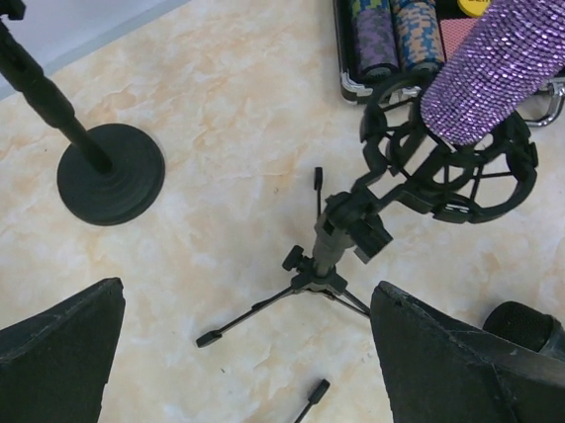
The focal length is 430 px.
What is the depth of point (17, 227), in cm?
43.4
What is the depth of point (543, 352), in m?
0.31
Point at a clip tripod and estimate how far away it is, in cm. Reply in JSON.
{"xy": [350, 226], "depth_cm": 20.2}
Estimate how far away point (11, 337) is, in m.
0.09
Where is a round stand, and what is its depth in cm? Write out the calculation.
Position in the image: (111, 197)
Edges: (69, 208), (154, 141)
Apparent size = sqrt((154 - 69)^2 + (208 - 141)^2) = 108 px
Actual size ≈ 10.7 cm
Depth = focal length * actual size / apparent size = 430 * 10.7 / 108 = 42.6 cm
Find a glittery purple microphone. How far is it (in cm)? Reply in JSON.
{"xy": [530, 35], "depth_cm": 15.1}
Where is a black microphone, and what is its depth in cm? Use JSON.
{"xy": [517, 323], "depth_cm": 32.5}
